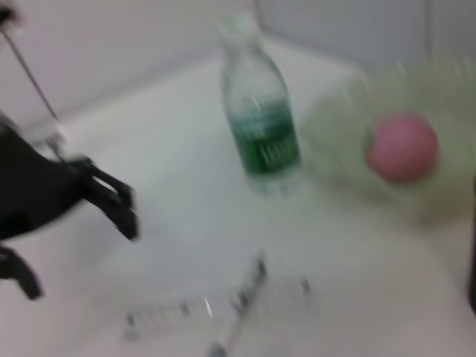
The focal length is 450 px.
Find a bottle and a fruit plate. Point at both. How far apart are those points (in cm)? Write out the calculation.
Bottle: pixel (256, 105), depth ≈ 39.3 cm
Fruit plate: pixel (436, 89), depth ≈ 47.8 cm
Gap across the image ≈ 19.4 cm
Depth gap = 47.8 - 39.3 = 8.5 cm
Distance = √(gap across the image² + depth gap²) = √(19.4² + 8.5²) = 21.2 cm
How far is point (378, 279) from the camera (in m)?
0.347
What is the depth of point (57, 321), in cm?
39.8
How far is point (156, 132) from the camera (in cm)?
63.9
